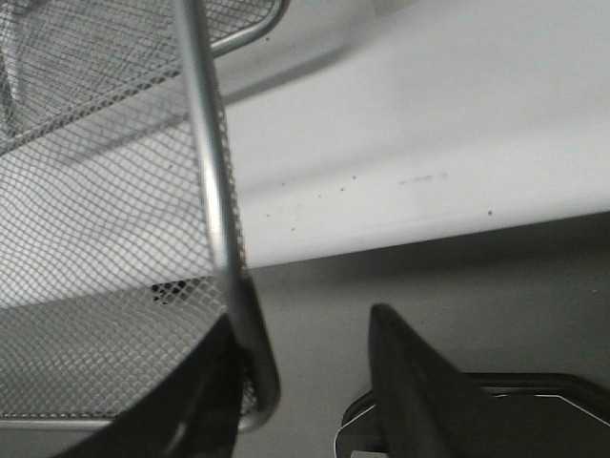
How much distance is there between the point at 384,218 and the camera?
197mm

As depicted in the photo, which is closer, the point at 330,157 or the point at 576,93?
the point at 576,93

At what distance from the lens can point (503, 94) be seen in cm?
17.7

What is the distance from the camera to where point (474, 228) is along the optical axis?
0.181m

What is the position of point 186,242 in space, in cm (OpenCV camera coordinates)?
(-6.6, 1.3, 25.2)

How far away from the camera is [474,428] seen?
0.065 m

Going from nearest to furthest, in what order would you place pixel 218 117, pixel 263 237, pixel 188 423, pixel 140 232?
pixel 188 423 → pixel 218 117 → pixel 263 237 → pixel 140 232

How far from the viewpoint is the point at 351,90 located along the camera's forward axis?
0.206 metres

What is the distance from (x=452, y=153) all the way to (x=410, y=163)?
0.67 inches

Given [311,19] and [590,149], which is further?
[311,19]

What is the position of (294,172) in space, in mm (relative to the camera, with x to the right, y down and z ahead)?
(-6, -22, 218)

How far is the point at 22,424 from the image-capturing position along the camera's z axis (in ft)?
0.773

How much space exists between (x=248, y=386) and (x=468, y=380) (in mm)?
48

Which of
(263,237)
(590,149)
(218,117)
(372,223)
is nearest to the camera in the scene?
(218,117)

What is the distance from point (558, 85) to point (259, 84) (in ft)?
0.424

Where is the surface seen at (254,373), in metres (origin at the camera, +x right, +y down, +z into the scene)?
(-0.012, 0.033, 0.101)

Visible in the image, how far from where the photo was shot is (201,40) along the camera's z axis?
97 mm

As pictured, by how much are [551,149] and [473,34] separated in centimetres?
5.4

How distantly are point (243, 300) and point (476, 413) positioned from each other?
0.158 ft

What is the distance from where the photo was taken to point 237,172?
233 millimetres

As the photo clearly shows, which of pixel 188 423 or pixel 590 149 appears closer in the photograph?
pixel 188 423

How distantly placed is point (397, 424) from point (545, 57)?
0.143 meters

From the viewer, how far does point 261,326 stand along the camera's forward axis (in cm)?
10.1
